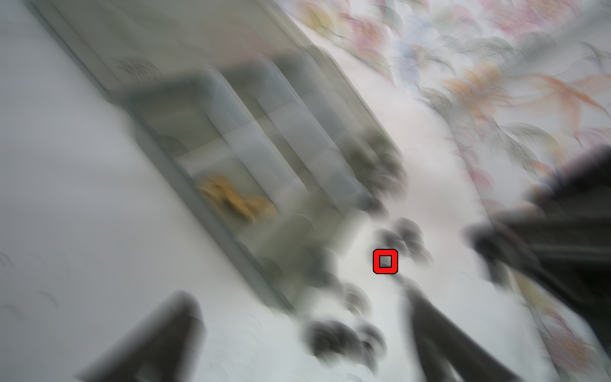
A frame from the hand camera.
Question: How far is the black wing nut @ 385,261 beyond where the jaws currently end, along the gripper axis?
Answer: 16.3cm.

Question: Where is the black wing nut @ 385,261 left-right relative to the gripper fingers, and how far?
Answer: Right by 12.0cm.

